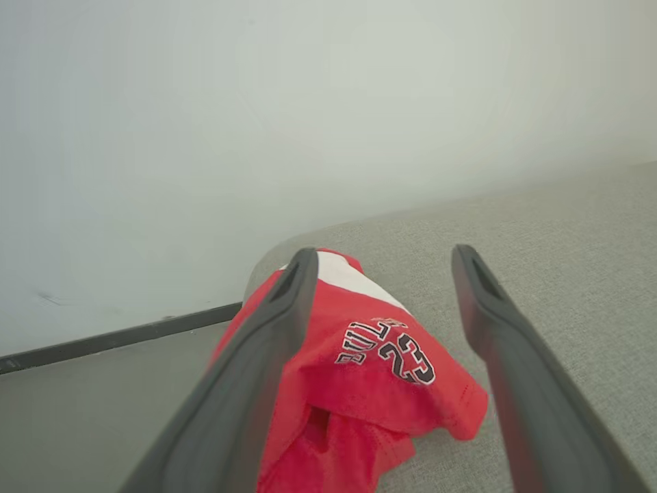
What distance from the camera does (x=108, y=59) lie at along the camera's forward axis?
0.555 m

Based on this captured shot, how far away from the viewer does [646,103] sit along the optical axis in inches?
28.48

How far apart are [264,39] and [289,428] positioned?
1.914ft

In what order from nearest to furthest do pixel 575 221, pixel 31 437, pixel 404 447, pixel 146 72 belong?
1. pixel 404 447
2. pixel 575 221
3. pixel 146 72
4. pixel 31 437

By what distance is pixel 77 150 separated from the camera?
2.010 feet

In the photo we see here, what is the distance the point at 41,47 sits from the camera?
0.534m

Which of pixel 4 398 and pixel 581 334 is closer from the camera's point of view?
pixel 581 334

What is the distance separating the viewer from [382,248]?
41.0cm

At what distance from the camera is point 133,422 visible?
681 mm

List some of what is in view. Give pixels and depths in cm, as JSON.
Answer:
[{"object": "garment", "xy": [374, 363], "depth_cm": 19.1}, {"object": "seat", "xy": [614, 273], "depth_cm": 30.3}]

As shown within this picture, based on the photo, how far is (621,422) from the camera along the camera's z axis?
0.648ft

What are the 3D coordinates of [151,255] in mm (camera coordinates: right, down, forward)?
(-357, 19, 732)

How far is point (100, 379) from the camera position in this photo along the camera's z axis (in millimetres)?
783

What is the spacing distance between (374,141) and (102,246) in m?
0.566

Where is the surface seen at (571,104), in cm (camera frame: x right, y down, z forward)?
(52.4, -31.0, 69.7)

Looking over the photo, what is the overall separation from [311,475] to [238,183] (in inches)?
23.10

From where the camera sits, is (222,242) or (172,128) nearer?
(172,128)

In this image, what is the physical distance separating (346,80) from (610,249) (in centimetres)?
48.9
